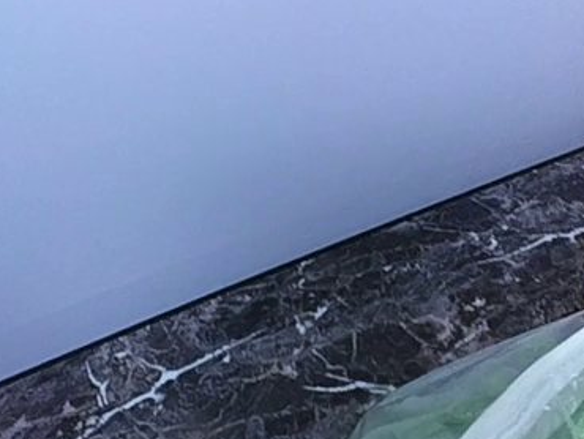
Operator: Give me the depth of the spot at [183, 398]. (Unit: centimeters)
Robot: It's 45.7 centimeters away.
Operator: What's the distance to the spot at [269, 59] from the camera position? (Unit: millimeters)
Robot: 537 millimeters.
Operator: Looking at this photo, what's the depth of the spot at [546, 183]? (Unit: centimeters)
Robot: 68.8 centimeters.
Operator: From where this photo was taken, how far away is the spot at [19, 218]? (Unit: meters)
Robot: I'd say 0.486 meters.
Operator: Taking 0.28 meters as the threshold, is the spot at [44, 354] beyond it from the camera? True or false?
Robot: True
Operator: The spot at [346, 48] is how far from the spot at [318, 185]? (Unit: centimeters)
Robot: Somewhere around 15.9 centimeters.
